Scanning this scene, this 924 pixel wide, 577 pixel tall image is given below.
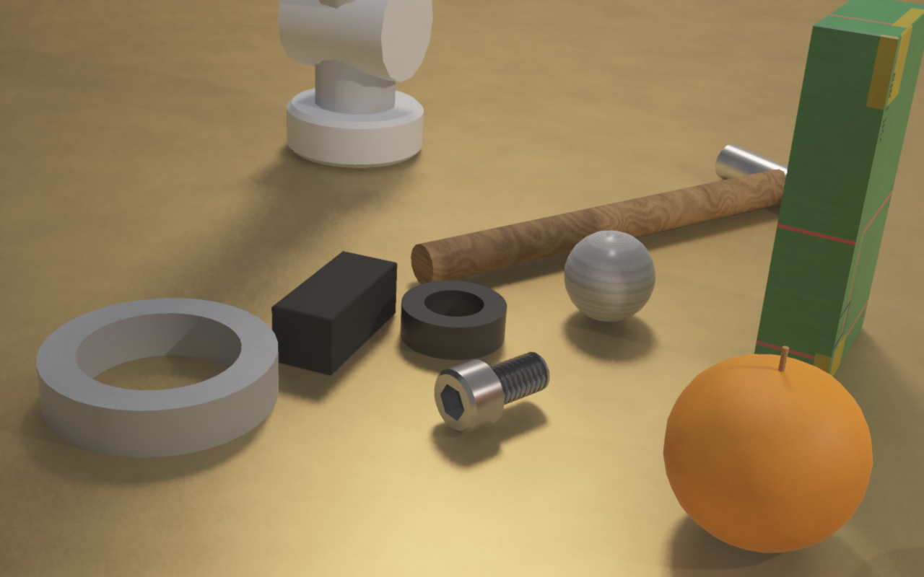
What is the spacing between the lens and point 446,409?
55.4cm

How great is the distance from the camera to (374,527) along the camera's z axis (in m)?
0.48

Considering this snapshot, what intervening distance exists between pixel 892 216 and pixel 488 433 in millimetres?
423

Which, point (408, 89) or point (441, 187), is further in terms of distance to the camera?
point (408, 89)

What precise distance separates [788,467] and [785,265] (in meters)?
0.17

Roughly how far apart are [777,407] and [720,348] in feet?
0.64

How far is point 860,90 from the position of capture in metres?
0.54

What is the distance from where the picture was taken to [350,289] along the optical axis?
0.61m

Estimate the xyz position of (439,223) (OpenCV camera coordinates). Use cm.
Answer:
(-1.5, -4.2, 78.1)

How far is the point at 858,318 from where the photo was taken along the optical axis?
65.1cm

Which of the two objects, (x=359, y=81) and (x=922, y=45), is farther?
(x=359, y=81)

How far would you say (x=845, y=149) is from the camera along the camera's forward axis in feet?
1.82

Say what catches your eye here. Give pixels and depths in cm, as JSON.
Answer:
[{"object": "ball", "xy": [609, 275], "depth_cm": 63.4}]

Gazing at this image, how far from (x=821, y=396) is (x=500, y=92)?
2.158 feet

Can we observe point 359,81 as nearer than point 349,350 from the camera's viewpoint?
No

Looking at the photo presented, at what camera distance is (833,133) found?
55.6 cm

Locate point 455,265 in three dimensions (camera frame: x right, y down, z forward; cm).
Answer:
(-0.4, -1.4, 68.7)

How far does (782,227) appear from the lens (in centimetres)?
58.5
